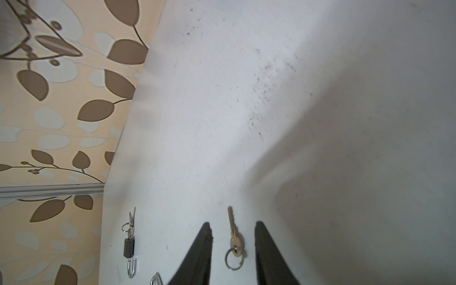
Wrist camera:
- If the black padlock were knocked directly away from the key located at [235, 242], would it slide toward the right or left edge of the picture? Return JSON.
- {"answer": "left"}
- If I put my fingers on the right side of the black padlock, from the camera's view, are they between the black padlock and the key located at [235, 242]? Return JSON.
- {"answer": "yes"}
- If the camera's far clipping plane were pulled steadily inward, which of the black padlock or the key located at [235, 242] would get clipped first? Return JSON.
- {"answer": "the black padlock"}
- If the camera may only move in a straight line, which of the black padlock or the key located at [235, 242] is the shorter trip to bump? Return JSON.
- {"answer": "the key"}
